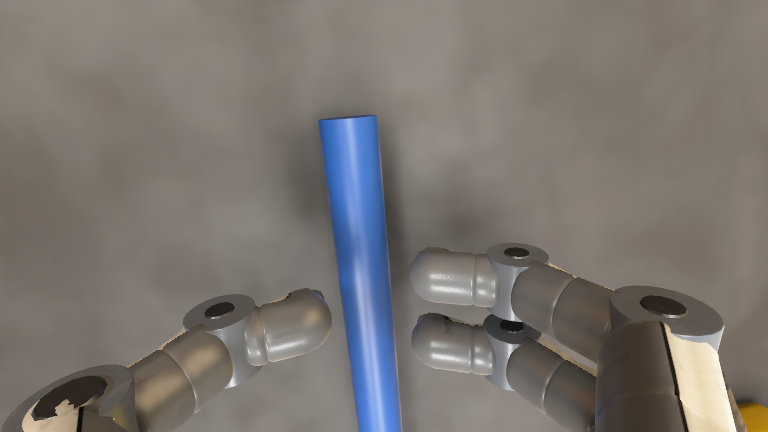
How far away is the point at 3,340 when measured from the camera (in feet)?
0.496

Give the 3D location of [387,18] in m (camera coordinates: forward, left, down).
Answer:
(0.120, -0.001, -0.066)

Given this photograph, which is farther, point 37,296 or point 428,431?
point 428,431

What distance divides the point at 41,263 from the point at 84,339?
37mm

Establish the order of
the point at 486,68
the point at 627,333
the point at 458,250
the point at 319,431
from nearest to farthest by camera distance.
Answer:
the point at 627,333, the point at 486,68, the point at 458,250, the point at 319,431

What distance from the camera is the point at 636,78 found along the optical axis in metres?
0.129

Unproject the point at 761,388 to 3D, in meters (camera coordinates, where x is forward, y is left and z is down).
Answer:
(0.177, -0.188, 0.086)

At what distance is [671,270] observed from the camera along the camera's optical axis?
0.154 meters

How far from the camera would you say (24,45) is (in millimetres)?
118

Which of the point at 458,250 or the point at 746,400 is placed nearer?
the point at 458,250

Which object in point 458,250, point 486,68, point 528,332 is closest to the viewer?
point 528,332

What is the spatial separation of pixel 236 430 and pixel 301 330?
4.48 inches

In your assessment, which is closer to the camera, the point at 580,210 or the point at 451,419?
the point at 580,210

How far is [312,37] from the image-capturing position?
0.120m

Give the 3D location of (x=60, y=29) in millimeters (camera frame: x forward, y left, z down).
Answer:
(117, 106, -61)

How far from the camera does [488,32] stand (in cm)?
12.2

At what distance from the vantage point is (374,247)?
0.125 metres

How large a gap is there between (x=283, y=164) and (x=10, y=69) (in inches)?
3.68

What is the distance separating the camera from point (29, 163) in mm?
129

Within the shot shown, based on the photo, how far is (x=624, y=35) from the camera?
0.124 m

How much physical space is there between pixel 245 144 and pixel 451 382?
138mm

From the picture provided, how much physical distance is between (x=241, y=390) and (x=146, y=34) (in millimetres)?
148

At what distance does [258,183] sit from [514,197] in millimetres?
99
